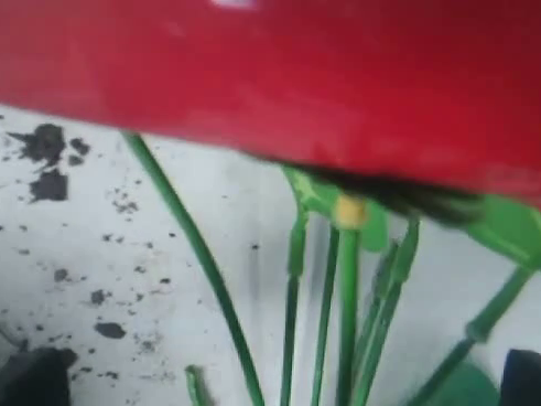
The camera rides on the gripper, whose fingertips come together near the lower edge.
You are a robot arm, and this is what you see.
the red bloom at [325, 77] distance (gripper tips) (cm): 8.5
